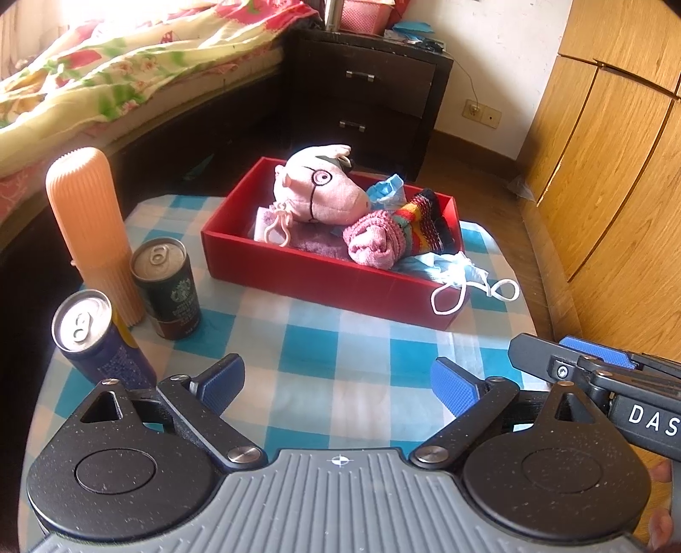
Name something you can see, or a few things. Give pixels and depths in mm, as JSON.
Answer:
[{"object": "blue can", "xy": [95, 336], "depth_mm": 165}, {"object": "red box", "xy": [298, 268], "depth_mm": 317}, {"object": "blue face mask", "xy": [450, 266], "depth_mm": 288}, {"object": "ribbed orange bottle", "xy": [91, 226], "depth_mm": 194}, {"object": "pink rolled cloth", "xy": [374, 240], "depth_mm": 288}, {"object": "dark coffee can", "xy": [166, 287], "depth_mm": 238}]

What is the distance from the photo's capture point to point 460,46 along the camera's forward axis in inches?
37.95

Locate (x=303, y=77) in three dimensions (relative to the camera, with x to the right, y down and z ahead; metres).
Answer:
(-0.120, -0.718, 0.910)

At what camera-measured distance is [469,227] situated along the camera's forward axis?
496mm

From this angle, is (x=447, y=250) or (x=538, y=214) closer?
(x=447, y=250)

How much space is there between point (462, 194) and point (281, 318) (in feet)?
3.38

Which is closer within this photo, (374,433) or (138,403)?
(138,403)

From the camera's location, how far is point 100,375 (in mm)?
177

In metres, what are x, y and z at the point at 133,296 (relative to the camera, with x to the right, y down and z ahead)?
(-0.201, 0.008, 0.266)

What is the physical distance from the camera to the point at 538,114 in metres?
1.00

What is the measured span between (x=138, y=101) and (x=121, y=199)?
0.626 ft

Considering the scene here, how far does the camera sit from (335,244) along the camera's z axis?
0.34 m

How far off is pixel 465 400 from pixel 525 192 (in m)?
1.29

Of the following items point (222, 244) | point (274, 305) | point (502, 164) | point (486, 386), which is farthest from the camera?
point (502, 164)

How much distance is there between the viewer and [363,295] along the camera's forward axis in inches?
12.88

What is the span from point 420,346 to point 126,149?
59.2 cm

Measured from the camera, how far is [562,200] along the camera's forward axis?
78.7cm

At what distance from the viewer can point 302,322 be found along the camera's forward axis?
33.6 centimetres
